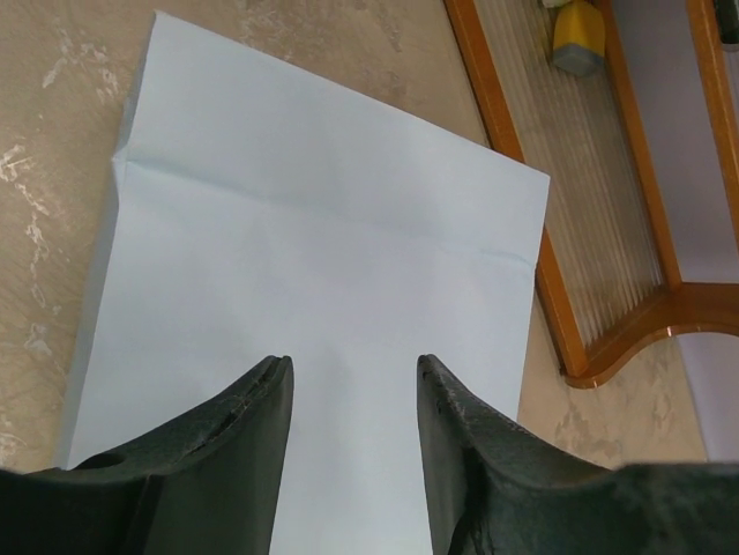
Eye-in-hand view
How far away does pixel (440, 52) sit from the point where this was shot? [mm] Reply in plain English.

Along the camera's viewing axis, pixel (440, 52) is 369 millimeters out.

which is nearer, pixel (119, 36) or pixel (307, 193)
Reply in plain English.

Weighing pixel (119, 36) against pixel (307, 193) for camera distance, the nearer is pixel (307, 193).

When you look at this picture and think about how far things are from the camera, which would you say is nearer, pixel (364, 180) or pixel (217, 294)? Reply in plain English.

Pixel (364, 180) and pixel (217, 294) differ in depth, and the closer of them is pixel (217, 294).

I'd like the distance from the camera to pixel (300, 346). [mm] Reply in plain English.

The estimated depth of pixel (300, 346) from the camera is 208 millimeters.

